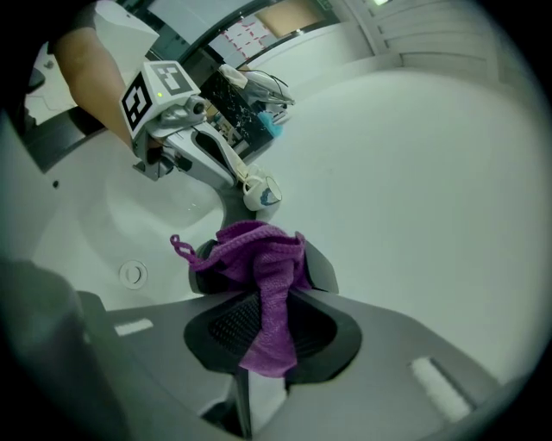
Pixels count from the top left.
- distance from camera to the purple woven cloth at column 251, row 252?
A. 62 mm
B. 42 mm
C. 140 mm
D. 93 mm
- D.
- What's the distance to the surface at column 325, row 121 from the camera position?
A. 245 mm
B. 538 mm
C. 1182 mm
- B.
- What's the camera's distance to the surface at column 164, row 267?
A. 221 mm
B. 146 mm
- A.
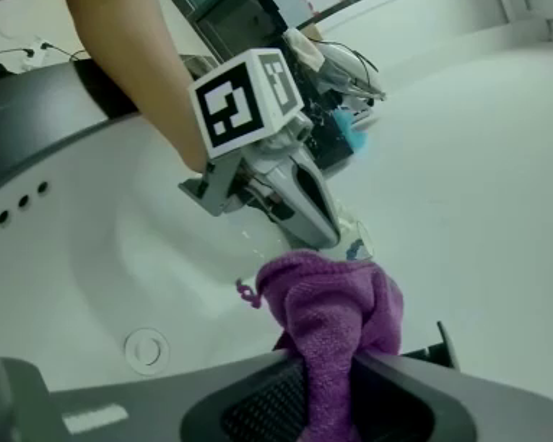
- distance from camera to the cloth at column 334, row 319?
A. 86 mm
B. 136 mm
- A.
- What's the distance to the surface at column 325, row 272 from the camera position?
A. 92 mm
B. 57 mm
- A.
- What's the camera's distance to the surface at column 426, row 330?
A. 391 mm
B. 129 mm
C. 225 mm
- C.
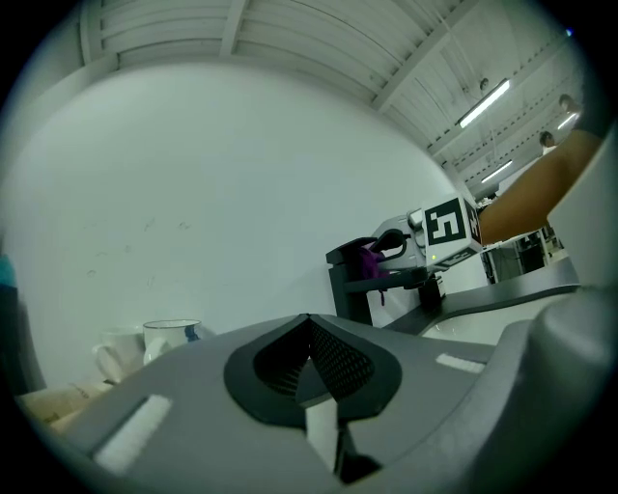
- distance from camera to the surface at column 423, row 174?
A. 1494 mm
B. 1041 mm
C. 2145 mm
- B.
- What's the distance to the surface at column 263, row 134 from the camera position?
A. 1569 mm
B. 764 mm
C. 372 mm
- C.
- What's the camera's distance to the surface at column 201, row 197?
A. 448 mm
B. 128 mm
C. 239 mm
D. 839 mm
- C.
